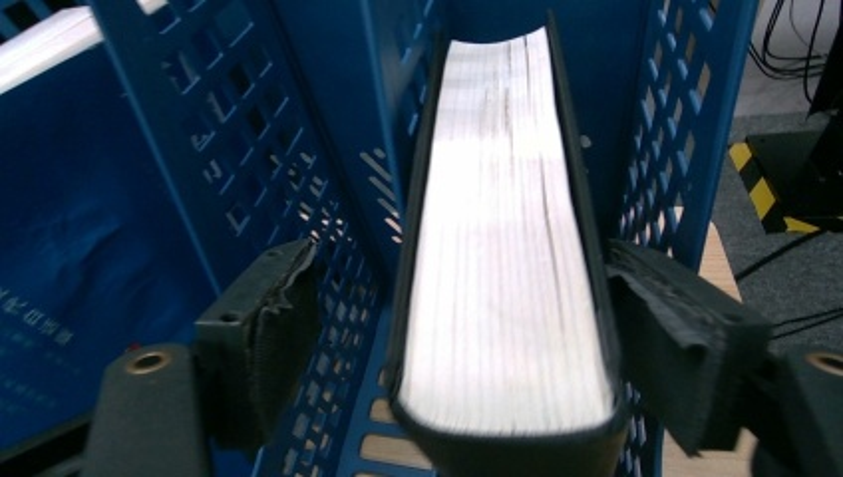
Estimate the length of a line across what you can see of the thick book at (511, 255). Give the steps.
Physical size ≈ 3.9 cm
Endpoints: (400, 271), (599, 244)
Apparent size = sqrt((599 - 400)^2 + (271 - 244)^2) = 201 px
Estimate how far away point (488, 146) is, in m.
0.115
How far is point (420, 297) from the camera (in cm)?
8.6
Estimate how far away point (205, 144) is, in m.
0.162
